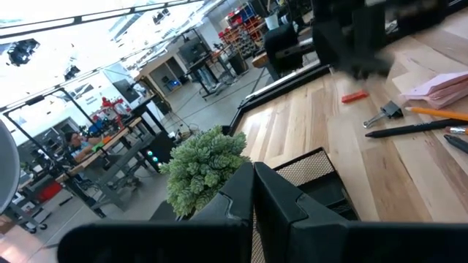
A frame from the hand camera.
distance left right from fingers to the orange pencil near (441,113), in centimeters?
The off-center distance of the orange pencil near (441,113) from the gripper centerline is 25.9 centimeters right.

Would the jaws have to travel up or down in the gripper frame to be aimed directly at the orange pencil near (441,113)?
For pointing at the orange pencil near (441,113), the required vertical shift in the end effector's frame is down.

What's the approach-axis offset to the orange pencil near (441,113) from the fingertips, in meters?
Projected onto the approach axis, the distance from the fingertips to the orange pencil near (441,113) comes to 0.202 meters.

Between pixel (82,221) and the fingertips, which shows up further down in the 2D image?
Pixel (82,221) is further down in the 2D image.

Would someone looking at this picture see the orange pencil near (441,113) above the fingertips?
Yes.

